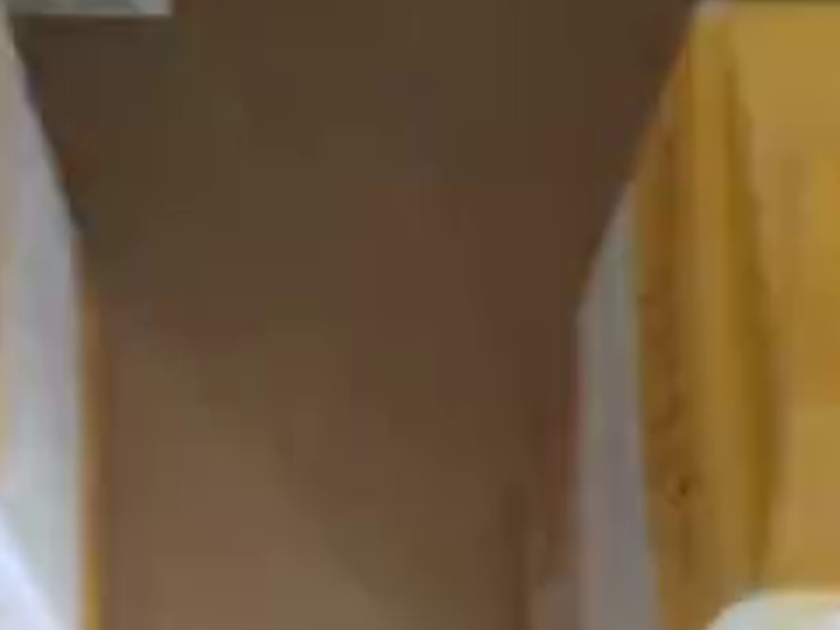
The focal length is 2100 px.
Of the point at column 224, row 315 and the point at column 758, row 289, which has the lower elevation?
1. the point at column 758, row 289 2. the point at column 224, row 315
2.
